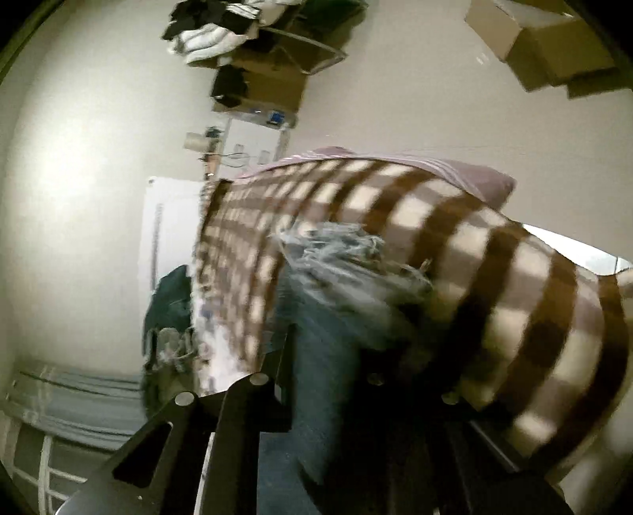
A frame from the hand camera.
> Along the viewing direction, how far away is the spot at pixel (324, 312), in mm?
Looks like 91 millimeters.
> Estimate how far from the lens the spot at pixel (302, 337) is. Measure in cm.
The camera is 9.3 centimeters from the spot at pixel (302, 337).
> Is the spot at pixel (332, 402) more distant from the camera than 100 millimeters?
no
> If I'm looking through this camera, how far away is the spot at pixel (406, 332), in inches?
I'd say 3.0 inches.
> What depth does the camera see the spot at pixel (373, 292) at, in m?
About 0.081 meters.
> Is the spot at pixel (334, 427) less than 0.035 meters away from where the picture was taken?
no
